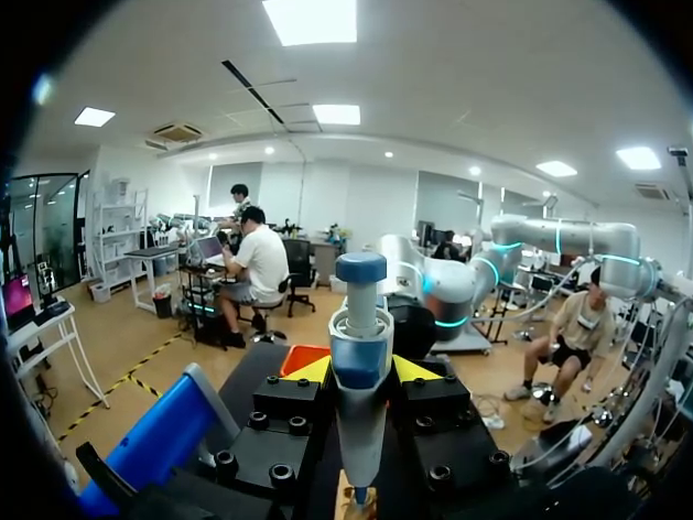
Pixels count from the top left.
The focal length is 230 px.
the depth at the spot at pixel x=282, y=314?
approximately 2.775 meters
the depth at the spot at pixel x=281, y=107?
approximately 2.472 meters
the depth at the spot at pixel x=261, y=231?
approximately 1.838 meters
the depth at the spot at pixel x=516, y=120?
approximately 1.835 meters
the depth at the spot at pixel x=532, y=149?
approximately 2.366 meters
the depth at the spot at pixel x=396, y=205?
approximately 5.184 meters
